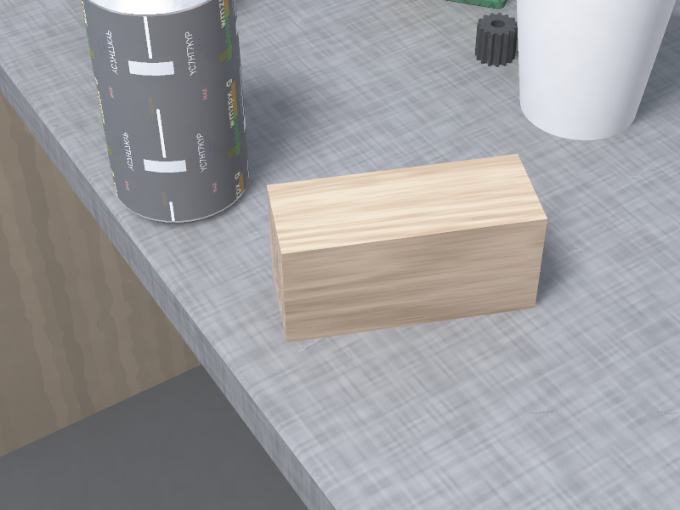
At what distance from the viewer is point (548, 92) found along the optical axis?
61.2 cm

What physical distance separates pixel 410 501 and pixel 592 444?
78 mm

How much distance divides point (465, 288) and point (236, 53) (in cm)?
14.5

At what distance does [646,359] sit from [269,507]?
1.096 metres

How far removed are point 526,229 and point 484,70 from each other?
0.615 feet

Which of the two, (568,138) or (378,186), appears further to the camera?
(568,138)

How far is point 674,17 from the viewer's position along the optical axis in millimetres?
709

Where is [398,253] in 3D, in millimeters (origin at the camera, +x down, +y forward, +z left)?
(-1, 504, -24)

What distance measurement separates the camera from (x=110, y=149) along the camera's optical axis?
0.568 metres

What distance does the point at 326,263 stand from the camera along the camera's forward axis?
0.500 m

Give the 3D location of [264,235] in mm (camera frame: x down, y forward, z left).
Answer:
(-9, 578, 35)

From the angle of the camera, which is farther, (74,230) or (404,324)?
(74,230)

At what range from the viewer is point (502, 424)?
495 millimetres

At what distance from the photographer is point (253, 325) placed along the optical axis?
0.536 metres

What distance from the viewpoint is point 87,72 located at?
67.5 centimetres

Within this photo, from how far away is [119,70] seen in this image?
0.524m

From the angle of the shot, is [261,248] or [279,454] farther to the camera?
[261,248]
